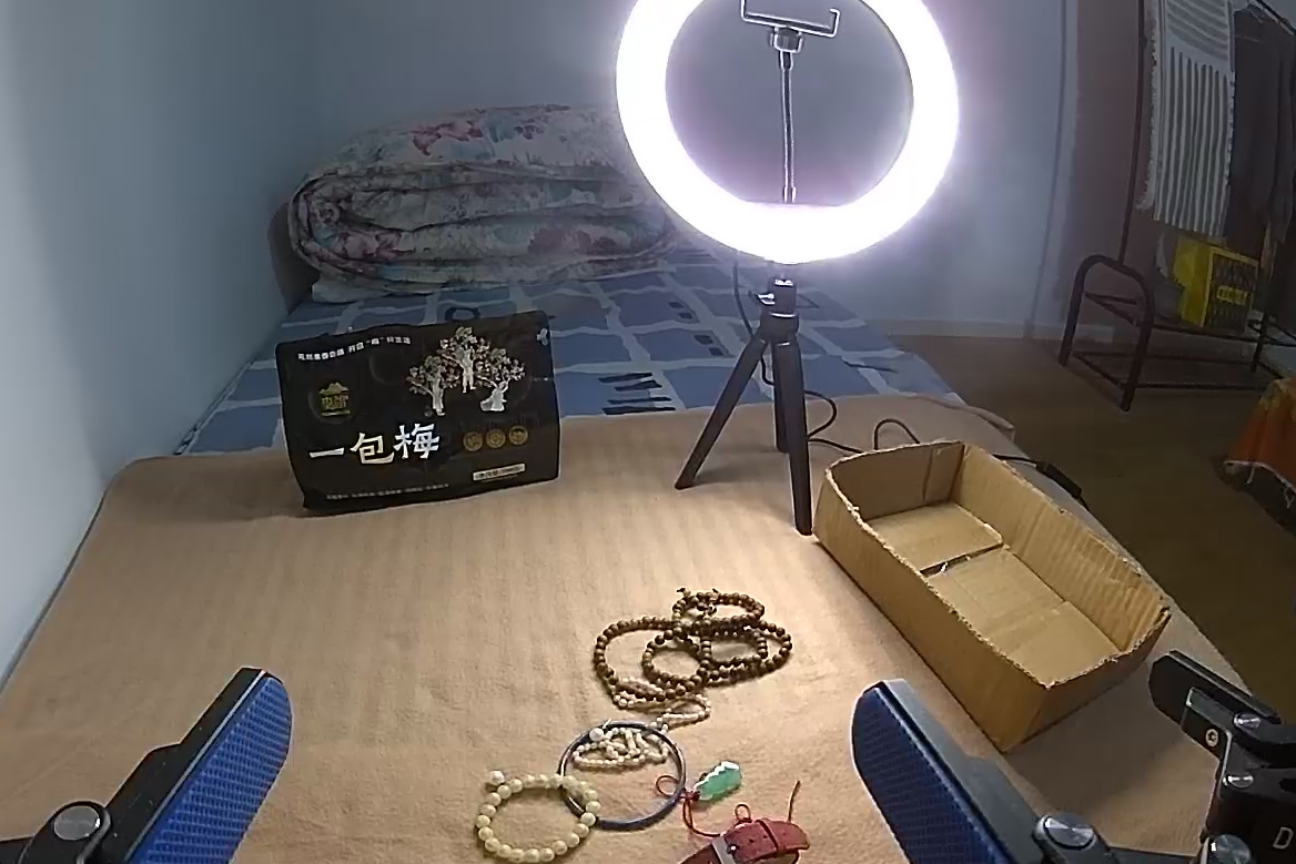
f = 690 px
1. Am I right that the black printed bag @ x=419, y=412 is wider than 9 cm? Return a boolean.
true
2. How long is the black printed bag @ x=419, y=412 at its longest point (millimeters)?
234 mm
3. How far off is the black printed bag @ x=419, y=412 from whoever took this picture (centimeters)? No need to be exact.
56 cm
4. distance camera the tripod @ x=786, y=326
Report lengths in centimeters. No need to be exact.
51 cm
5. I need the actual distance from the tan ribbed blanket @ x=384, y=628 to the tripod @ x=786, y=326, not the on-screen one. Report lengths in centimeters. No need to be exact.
38 cm
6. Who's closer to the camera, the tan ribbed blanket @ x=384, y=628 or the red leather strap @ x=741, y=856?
the red leather strap
